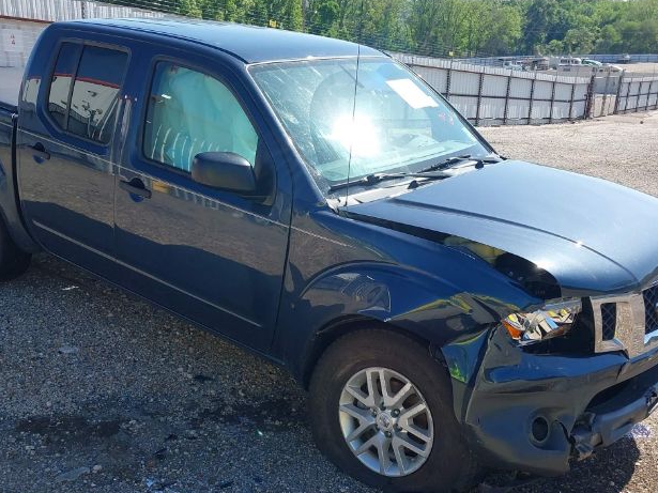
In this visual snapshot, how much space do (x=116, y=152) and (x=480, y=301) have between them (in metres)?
2.41

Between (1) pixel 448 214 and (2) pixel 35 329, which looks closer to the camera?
(1) pixel 448 214

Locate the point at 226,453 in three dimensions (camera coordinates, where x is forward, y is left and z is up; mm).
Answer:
(3587, 528, -1067)

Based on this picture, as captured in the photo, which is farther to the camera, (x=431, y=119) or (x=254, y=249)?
(x=431, y=119)

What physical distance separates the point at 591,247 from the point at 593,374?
0.57 metres

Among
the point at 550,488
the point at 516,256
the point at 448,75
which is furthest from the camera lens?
the point at 448,75

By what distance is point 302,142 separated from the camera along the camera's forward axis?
11.7ft

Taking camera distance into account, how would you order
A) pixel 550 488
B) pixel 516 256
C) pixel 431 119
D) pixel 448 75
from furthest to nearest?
1. pixel 448 75
2. pixel 431 119
3. pixel 550 488
4. pixel 516 256

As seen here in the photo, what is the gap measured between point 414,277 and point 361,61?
192cm

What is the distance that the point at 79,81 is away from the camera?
14.8 feet

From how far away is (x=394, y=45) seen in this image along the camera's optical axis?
57.8 metres

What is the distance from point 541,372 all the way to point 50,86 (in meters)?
3.62

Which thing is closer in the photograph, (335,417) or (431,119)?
(335,417)

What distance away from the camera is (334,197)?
135 inches

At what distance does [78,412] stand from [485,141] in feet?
10.1

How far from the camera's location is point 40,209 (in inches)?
187

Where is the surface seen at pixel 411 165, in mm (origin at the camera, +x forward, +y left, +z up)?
(3920, -448, 443)

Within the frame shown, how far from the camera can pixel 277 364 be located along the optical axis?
364 cm

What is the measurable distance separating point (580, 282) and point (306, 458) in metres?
1.62

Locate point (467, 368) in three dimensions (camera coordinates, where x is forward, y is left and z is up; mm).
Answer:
(2843, -550, -488)

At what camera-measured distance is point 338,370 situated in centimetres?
331

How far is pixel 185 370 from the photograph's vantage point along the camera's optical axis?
4426 mm

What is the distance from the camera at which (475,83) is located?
27439 mm
